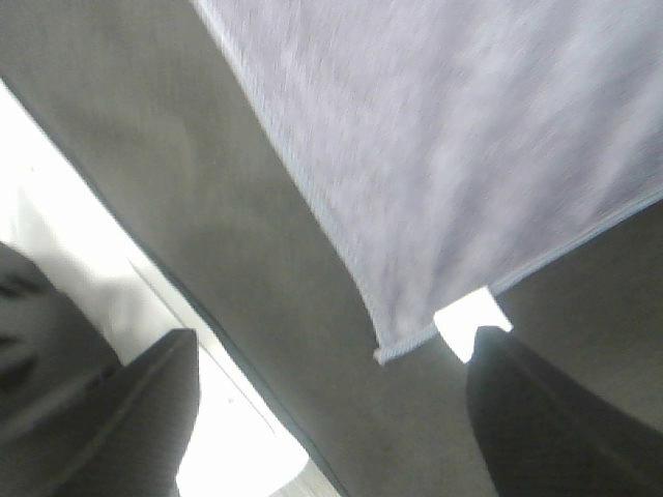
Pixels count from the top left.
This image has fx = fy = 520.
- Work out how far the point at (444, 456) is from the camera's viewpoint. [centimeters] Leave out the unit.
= 25.9
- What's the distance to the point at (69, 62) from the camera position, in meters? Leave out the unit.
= 0.255
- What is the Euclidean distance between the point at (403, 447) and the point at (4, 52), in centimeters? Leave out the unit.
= 28.4
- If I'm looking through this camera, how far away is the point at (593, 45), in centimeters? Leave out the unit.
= 19.8
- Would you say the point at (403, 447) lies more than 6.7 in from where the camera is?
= yes
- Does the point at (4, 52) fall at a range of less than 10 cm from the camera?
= no
